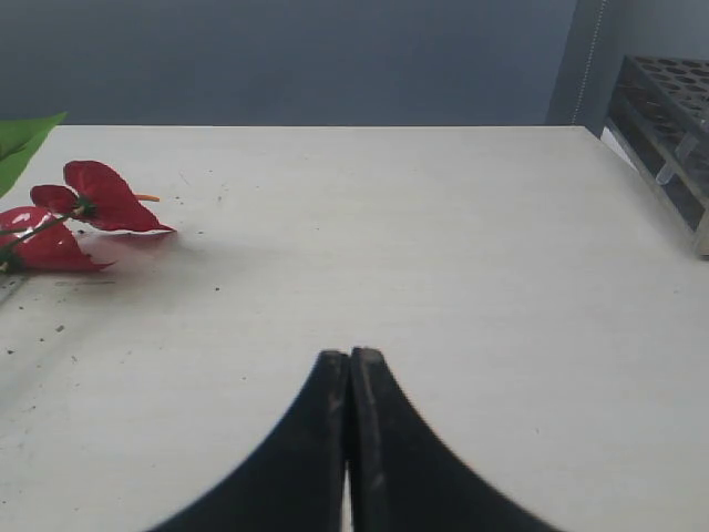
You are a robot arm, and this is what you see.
deeper object, pixel <286, 154> vs pixel <182, 69> = Pixel <182, 69>.
deeper object, pixel <491, 437> vs pixel <622, 249> = Pixel <622, 249>.
deeper object, pixel <270, 166> vs pixel <567, 488> = Pixel <270, 166>.
